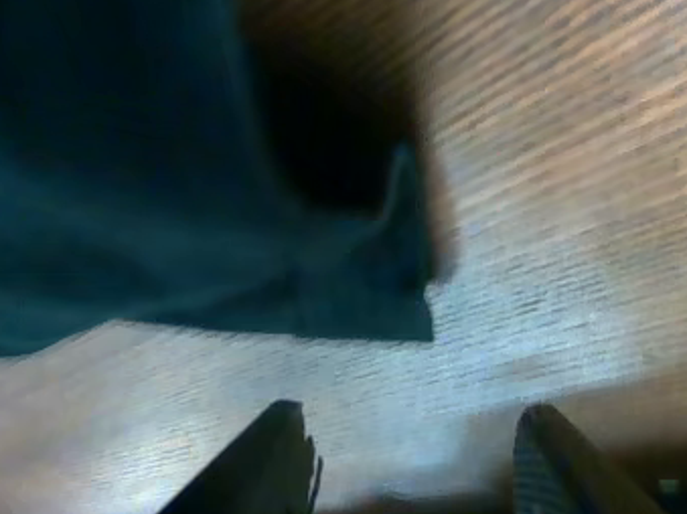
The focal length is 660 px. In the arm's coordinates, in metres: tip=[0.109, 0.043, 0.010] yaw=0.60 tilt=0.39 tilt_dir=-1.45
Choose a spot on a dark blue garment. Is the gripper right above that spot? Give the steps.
Dark blue garment: at (31, 189)
Spot straight below the gripper: (432, 321)
Error right in the picture ≈ -0.060 m
Error up in the picture ≈ 0.024 m
Picture right, in the arm's axes = (cos(yaw), sin(yaw)) = (cos(0.60), sin(0.60)) = (0.825, 0.565)
Picture up, in the arm's axes = (-sin(yaw), cos(yaw)) = (-0.565, 0.825)
Move = error right × picture right + error up × picture up = -0.060 × (0.825, 0.565) + 0.024 × (-0.565, 0.825) = (-0.063, -0.014) m
Goal = tip + move = (0.109, 0.043) + (-0.063, -0.014) = (0.046, 0.029) m
Distance to move = √((-0.063)² + (-0.014)²) = 0.065 m
Lined up (within 0.02 m)? 0.065 ≥ 0.02, so no
